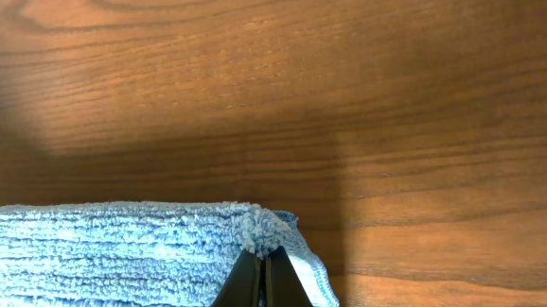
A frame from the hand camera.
**Compare the surface at [538, 221] with the surface at [117, 143]: which one is closer to the camera? Tell me briefly.**
It's the surface at [538, 221].

**For this image, determine the depth of the surface at [229, 28]. Tell me briefly.**
21.3 centimeters or so.

**Can you tell how far the surface at [358, 129] is from the camera? Tell me briefly.**
It's 18.5 centimeters away.

